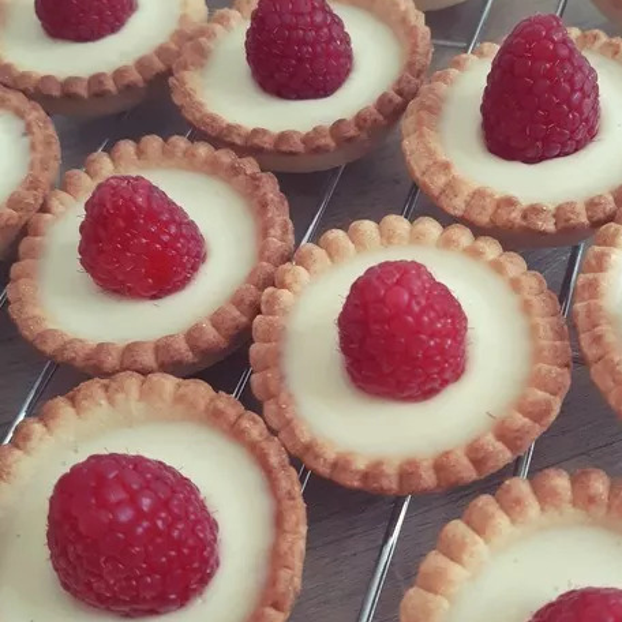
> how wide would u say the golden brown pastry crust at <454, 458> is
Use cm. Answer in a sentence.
The real-world width of the golden brown pastry crust at <454, 458> is close to 5.2 cm.
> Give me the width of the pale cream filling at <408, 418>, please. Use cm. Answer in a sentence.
The width across the pale cream filling at <408, 418> works out to 4.0 cm.
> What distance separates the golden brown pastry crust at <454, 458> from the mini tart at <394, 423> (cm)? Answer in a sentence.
The real-world distance between the golden brown pastry crust at <454, 458> and the mini tart at <394, 423> is approximately 1.3 cm.
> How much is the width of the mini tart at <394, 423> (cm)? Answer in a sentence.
The mini tart at <394, 423> measures 5.2 cm across.
